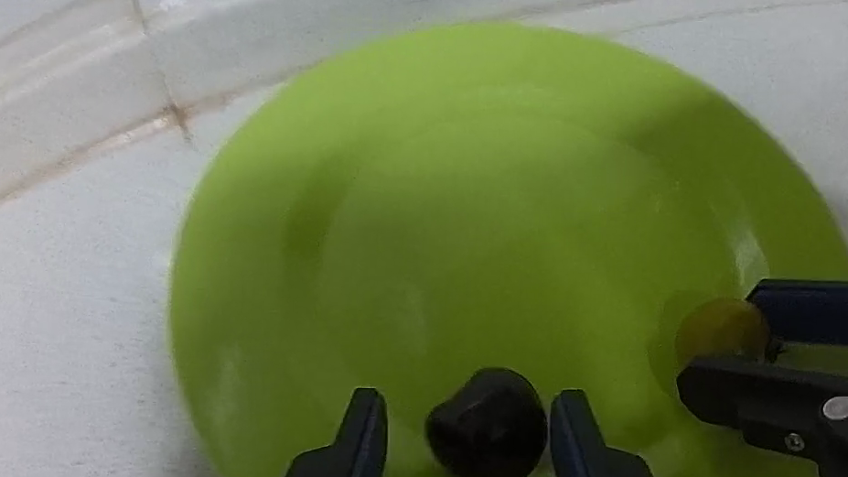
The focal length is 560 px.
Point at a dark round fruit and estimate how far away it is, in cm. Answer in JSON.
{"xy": [487, 432], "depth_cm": 11.6}
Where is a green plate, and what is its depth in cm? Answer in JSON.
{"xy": [441, 205], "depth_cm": 18.4}
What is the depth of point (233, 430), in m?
0.124
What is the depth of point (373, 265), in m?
0.169
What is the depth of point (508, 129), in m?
0.206
